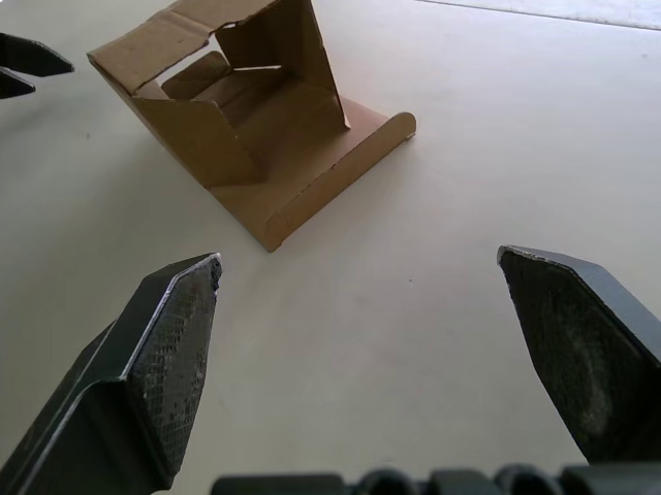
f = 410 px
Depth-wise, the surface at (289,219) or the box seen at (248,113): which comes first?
the surface at (289,219)
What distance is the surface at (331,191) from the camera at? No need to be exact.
203 mm
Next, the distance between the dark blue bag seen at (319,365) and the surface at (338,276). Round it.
not in the image
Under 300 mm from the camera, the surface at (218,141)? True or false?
true
